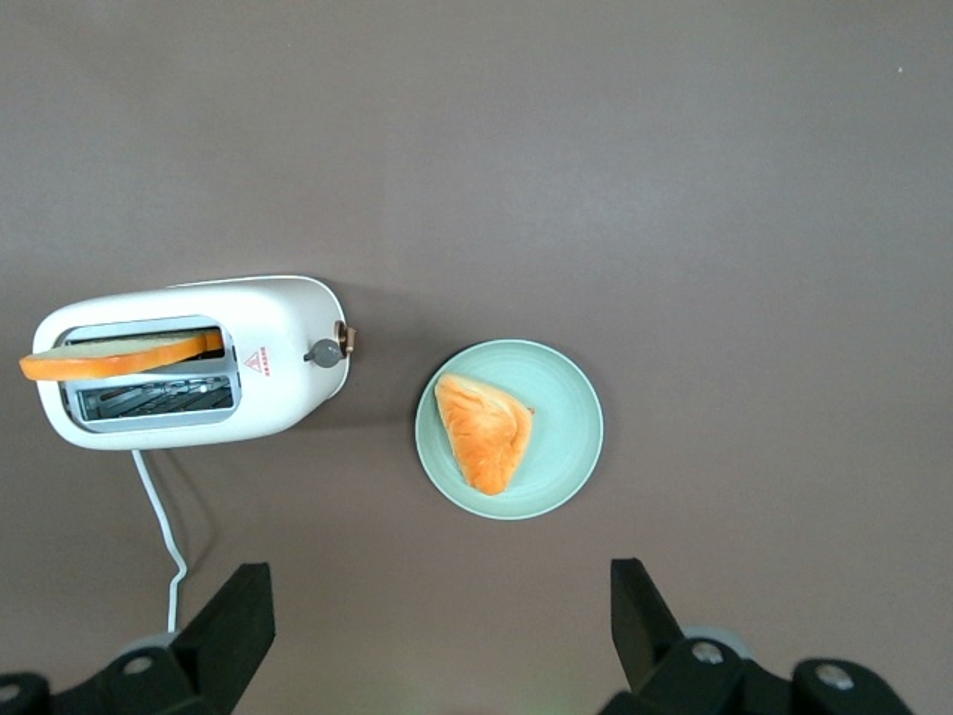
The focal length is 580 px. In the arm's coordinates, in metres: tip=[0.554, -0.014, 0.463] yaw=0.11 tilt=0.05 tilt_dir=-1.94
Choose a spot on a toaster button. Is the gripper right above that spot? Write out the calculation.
Toaster button: pixel (325, 350)
Spot straight below the gripper: (485, 335)
Error right in the image: about -0.130 m
Error up in the image: about 0.007 m (measured parallel to the ground, though from here the point appears below the landing spot)
Image right, in the arm's axes = (cos(yaw), sin(yaw)) = (cos(0.11), sin(0.11)) = (0.994, 0.110)
Image up, in the arm's axes = (-sin(yaw), cos(yaw)) = (-0.110, 0.994)
Move = error right * image right + error up * image up = -0.130 * (0.994, 0.110) + 0.007 * (-0.110, 0.994) = (-0.130, -0.007) m
New position = tip + move = (0.554, -0.014) + (-0.130, -0.007) = (0.424, -0.021) m
Length of the move = sqrt((-0.130)^2 + (-0.007)^2) = 0.130 m
Lined up (within 0.02 m)? 0.130 >= 0.02, so no
